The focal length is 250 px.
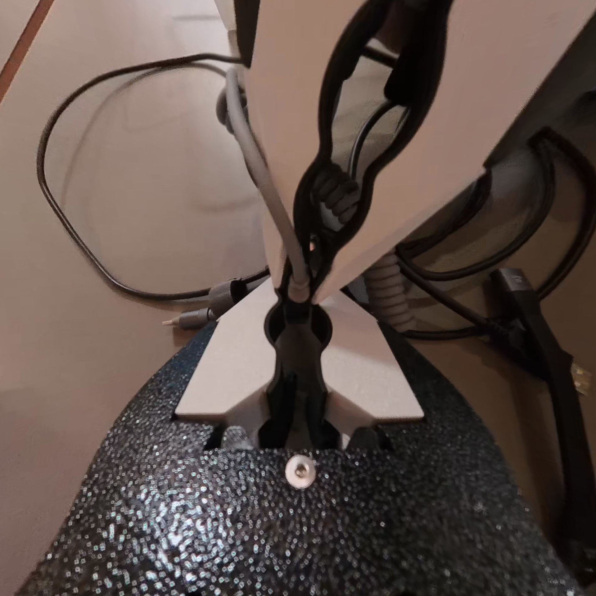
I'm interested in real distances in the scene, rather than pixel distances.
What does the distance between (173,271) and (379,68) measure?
0.213 meters

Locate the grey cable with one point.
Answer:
(257, 168)

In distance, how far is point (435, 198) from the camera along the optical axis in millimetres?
66

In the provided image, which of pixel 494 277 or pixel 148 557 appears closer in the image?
pixel 148 557

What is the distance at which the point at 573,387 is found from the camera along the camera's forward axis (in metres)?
0.109

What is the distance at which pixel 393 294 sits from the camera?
12.1 cm

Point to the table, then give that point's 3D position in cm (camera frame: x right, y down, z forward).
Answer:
(113,354), at (-11.8, 3.6, 16.0)

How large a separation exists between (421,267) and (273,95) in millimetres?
120

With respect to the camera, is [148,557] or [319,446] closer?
[148,557]

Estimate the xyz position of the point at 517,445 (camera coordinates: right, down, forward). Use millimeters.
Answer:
(105, 71, 120)

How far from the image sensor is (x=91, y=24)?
24.8cm

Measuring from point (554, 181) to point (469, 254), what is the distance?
6.6cm

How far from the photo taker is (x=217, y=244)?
6.68 inches

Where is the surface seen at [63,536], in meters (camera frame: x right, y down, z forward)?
(-0.042, 0.043, 0.045)

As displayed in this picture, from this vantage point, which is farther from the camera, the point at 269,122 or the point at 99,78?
the point at 99,78

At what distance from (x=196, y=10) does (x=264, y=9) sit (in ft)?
0.925

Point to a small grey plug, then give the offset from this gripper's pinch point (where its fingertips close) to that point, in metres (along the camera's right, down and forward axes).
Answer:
(193, 319), offset (-0.062, 0.028, -0.004)

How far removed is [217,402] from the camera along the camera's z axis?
0.217 feet

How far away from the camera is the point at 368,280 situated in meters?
0.125

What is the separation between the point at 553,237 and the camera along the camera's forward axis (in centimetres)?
14.1
